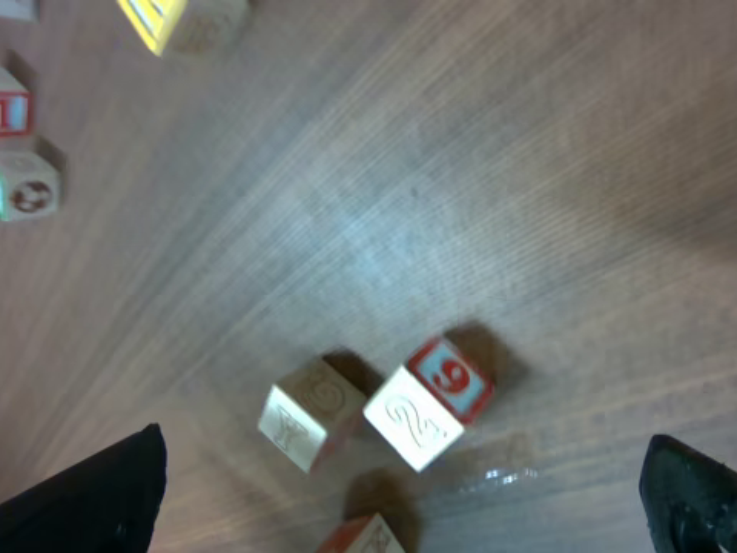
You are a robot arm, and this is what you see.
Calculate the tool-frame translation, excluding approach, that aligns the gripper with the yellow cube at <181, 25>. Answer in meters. Move the gripper 0.081 m to the left and 0.079 m up.
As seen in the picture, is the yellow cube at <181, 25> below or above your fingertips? The yellow cube at <181, 25> appears above the fingertips in the picture.
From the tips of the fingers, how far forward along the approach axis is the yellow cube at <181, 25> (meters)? The yellow cube at <181, 25>: 0.127 m.
